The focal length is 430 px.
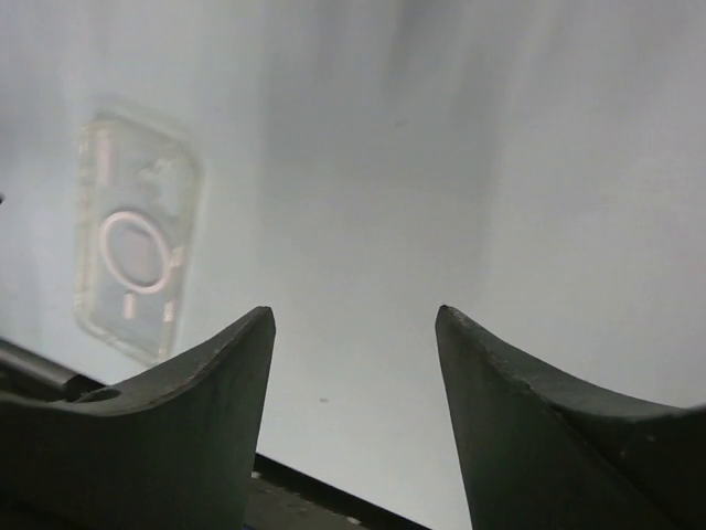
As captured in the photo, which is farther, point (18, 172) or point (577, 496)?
point (18, 172)

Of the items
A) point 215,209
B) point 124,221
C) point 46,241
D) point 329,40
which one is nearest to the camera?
point 329,40

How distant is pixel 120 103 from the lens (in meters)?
0.246

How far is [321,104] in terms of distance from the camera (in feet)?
0.686

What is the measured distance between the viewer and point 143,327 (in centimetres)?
29.7

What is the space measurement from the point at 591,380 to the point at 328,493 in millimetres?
189

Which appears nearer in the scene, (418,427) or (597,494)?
(597,494)

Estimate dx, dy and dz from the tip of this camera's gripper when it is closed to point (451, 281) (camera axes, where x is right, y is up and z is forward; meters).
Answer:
(0.050, 0.007, 0.066)

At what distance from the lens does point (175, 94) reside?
0.765ft

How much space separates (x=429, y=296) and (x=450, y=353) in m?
0.094

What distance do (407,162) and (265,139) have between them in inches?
3.00

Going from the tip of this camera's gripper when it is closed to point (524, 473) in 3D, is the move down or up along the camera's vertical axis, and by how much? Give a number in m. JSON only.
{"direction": "down", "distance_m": 0.019}

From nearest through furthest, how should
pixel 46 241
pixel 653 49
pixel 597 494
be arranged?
pixel 597 494
pixel 653 49
pixel 46 241

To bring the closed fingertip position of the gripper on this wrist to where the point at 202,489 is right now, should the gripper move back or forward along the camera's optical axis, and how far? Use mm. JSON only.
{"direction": "back", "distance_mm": 67}

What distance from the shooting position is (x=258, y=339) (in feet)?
0.421

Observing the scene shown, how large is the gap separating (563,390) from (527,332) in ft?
0.477

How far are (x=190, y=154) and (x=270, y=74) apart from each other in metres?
0.067

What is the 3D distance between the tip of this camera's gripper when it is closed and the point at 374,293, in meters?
0.083

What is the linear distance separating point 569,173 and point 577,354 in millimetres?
88

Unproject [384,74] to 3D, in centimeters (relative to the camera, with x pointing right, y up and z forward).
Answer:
(1.3, 8.5, 19.5)

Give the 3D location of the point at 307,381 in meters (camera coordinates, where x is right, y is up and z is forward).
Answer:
(-0.030, -0.075, 0.266)

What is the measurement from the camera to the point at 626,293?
0.191 m

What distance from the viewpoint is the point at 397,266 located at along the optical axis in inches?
8.78

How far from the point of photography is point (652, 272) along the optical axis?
0.185 m

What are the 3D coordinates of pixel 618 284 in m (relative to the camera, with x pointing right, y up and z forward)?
(0.119, -0.011, 0.191)

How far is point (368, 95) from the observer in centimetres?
20.1

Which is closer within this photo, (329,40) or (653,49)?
(653,49)
